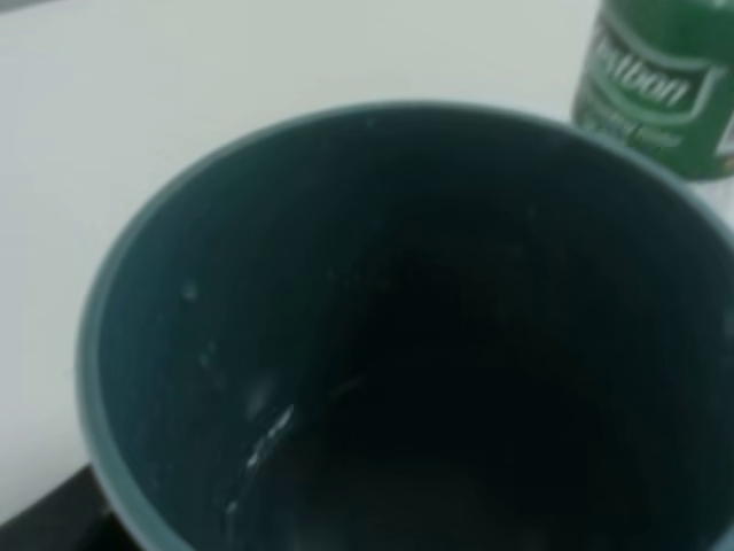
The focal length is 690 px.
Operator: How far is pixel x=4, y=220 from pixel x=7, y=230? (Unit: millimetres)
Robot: 5mm.
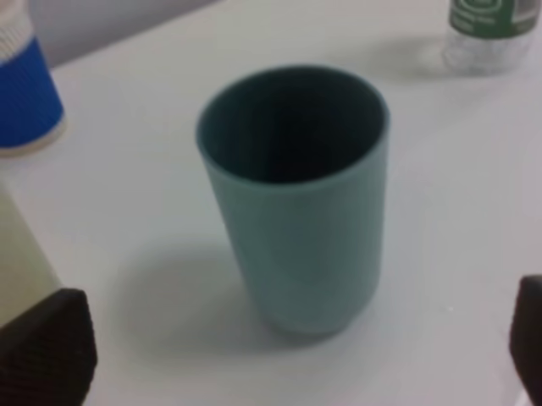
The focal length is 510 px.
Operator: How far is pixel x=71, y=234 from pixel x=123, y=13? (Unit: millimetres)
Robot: 268mm.
